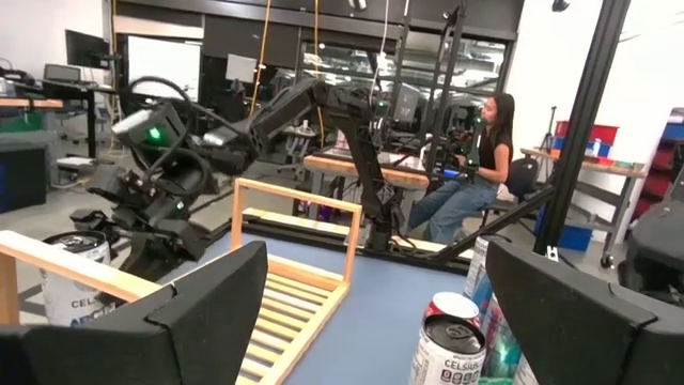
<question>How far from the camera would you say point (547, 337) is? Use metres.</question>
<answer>It's about 0.079 metres away.</answer>
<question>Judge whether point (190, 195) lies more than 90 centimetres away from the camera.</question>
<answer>No.</answer>
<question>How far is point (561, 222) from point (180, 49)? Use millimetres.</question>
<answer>It comes to 3354 millimetres.</answer>
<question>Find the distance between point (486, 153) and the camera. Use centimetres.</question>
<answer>I'd say 203.8 centimetres.</answer>
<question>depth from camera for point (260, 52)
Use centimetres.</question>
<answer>It's about 320.3 centimetres away.</answer>
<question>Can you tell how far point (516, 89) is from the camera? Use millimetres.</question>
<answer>Somewhere near 3493 millimetres.</answer>
